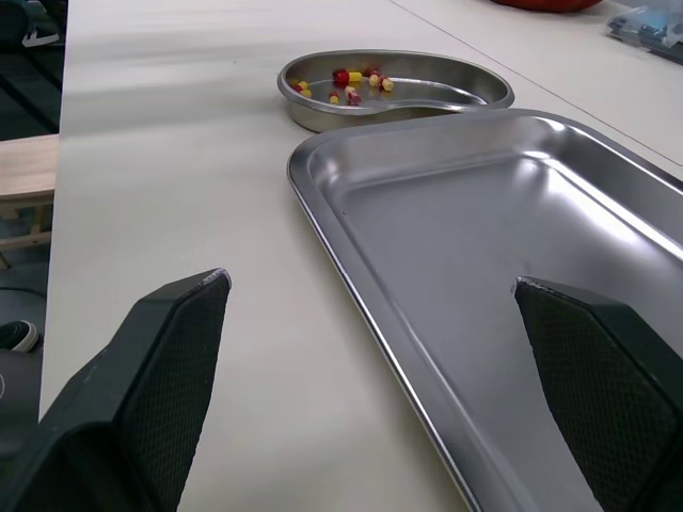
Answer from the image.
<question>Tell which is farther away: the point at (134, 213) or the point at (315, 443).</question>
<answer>point at (134, 213)</answer>
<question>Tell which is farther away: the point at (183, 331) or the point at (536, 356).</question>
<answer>point at (536, 356)</answer>
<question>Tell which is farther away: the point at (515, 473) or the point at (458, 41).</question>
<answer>point at (458, 41)</answer>
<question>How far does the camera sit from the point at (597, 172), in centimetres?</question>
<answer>27.0</answer>
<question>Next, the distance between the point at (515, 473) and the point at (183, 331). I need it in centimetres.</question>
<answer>12.5</answer>
